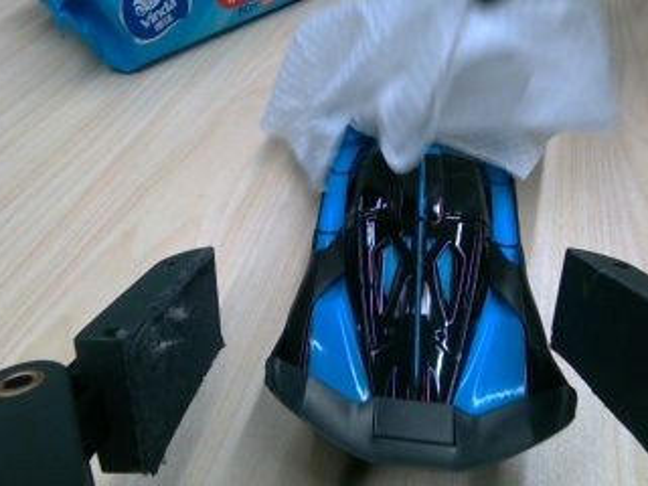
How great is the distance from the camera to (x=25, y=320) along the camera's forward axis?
0.505 ft

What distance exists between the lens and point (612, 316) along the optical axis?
7.5 centimetres

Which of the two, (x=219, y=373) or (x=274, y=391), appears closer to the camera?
(x=274, y=391)

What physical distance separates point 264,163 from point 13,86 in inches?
6.17

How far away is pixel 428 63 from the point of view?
12.2cm

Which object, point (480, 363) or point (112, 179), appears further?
point (112, 179)

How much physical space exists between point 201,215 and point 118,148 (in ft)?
0.202

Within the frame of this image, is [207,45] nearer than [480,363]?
No

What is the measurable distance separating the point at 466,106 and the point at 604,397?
8.6 cm

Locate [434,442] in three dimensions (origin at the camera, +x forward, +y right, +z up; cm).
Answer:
(9.0, 2.3, -4.1)

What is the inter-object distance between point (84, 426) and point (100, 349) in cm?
1.1

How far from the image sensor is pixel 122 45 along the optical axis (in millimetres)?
225

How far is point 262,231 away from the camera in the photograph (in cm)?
16.8

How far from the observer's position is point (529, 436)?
0.091 m

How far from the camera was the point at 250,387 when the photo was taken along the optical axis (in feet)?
0.436

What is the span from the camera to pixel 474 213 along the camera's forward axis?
0.358 feet

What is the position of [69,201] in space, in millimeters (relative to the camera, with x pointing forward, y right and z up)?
(186, -104, 17)

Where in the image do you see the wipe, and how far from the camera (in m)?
(446,82), 0.120 m
